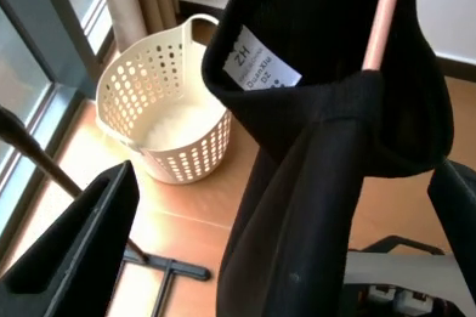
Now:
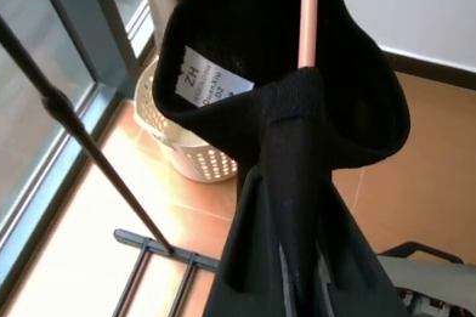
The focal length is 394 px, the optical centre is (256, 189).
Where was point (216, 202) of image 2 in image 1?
[190, 204]
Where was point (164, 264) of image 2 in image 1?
[141, 273]
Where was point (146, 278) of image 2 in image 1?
[121, 289]
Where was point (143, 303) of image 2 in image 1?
[120, 314]
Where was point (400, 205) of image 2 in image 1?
[377, 197]
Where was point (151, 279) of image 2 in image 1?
[126, 290]
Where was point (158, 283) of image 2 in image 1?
[134, 292]
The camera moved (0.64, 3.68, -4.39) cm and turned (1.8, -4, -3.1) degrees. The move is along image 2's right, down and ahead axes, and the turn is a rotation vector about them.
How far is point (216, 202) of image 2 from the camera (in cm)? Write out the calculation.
Match in image 1: (190, 204)
Lens distortion: small
Corrected for the turn = (190, 204) rotated by (-1.8, 4, 3.1) degrees = (217, 213)
Disparity in y = 213 - 202 = 11 px
Pixels from centre = 213 - 189 = 24 px
Depth = (focal length * move down - pixels from centre * move ahead) / disparity = (394 * 3.68 - 24 * (-4.39)) / 11 = (1449.92 - (-105.36)) / 11 = 1555.28 / 11 = 141.4 cm
